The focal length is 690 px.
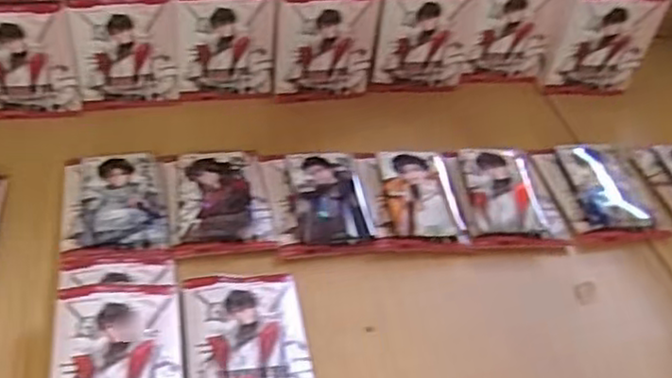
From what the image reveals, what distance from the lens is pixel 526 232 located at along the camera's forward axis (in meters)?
0.512

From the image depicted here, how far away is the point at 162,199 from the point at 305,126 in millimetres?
154

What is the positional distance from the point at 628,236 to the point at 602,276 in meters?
0.040

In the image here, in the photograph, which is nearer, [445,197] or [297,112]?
[445,197]

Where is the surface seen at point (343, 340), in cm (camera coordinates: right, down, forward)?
(0.4, 9.7, 44.3)

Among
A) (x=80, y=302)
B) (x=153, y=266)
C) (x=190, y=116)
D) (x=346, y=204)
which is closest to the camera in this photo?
(x=80, y=302)

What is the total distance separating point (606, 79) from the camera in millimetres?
662

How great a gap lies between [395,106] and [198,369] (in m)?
0.329

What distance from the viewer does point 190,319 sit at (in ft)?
1.396

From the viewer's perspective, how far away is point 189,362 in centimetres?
40.7

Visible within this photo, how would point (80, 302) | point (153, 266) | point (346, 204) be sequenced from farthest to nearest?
point (346, 204) → point (153, 266) → point (80, 302)

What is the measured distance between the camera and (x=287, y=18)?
0.562 m

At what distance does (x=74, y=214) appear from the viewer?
0.479 m

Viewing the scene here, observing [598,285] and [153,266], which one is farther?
[598,285]

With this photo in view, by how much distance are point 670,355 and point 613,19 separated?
11.66 inches

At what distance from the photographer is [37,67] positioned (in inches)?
20.99

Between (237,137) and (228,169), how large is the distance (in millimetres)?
56

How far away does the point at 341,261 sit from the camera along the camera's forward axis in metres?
0.483

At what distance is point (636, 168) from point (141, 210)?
0.403 m

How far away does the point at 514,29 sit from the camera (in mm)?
636

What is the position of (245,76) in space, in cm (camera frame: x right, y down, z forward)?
(-7.9, -9.8, 60.1)

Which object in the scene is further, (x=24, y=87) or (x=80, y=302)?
(x=24, y=87)

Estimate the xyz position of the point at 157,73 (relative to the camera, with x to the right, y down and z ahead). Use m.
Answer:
(-0.150, -0.097, 0.573)
